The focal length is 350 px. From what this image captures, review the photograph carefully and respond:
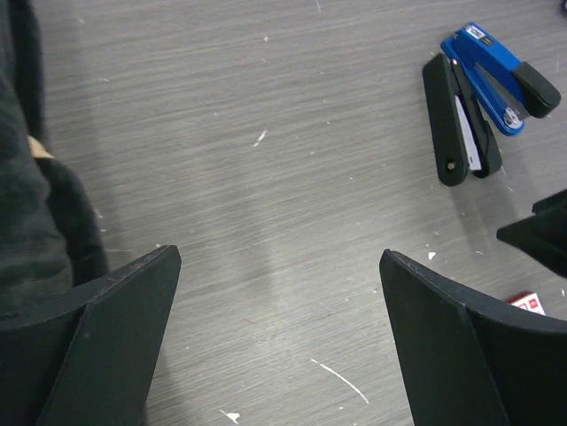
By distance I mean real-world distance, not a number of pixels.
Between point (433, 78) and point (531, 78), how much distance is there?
0.104 metres

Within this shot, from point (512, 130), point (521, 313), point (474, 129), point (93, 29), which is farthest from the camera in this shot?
point (512, 130)

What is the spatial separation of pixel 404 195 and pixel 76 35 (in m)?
0.408

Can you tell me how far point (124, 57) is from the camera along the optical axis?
14.84 inches

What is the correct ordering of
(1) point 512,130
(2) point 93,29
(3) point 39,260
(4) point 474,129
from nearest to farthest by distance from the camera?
(3) point 39,260
(2) point 93,29
(4) point 474,129
(1) point 512,130

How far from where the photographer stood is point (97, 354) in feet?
0.276

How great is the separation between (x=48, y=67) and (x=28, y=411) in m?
0.406

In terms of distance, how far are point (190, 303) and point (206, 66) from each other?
10.29 inches

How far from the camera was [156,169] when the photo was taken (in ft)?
1.205

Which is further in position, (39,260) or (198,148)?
(198,148)

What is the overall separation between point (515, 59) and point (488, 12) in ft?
0.384

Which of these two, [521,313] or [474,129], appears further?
[474,129]

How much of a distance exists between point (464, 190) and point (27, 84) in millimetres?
493

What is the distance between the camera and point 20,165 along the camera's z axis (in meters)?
0.251

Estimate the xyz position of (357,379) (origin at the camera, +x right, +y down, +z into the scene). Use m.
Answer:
(0.080, 0.179, 0.374)

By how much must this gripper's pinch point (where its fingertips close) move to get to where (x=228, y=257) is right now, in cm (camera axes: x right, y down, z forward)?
(-5.7, 2.9, 21.8)

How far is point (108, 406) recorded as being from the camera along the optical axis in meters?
0.090

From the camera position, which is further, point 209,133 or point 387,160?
point 387,160

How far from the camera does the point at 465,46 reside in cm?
42.5

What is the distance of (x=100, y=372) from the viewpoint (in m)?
0.086

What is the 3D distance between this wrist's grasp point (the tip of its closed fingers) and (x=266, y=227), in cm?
23.0

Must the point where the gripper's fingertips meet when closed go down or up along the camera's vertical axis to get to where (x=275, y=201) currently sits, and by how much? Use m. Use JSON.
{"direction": "up", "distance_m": 0.031}

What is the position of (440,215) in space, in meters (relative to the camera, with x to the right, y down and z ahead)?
(0.190, 0.001, 0.418)

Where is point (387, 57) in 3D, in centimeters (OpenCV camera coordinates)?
(13.1, -19.8, 43.4)

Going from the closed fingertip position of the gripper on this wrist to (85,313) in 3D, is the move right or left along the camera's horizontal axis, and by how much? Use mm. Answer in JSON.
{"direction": "left", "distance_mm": 43}

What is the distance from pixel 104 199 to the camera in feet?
1.162

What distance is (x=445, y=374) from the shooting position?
9.1 cm
